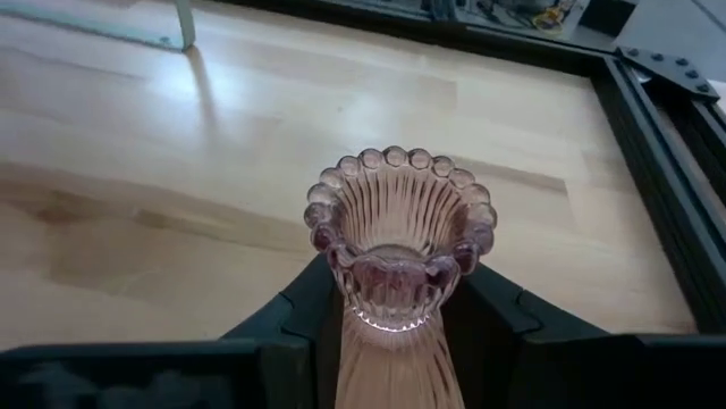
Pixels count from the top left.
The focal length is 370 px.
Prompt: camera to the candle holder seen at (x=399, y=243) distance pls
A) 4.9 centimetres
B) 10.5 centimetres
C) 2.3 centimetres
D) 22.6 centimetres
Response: B

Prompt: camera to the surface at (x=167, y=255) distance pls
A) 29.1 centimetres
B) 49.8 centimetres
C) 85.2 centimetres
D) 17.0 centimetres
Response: D

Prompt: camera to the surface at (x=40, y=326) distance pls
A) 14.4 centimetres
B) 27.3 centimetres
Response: A

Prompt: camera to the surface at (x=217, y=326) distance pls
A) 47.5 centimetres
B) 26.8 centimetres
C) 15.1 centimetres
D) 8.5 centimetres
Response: C

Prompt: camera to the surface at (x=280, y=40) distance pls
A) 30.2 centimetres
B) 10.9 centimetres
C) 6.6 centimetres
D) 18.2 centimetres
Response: A

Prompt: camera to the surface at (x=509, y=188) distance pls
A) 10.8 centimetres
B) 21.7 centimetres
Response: B

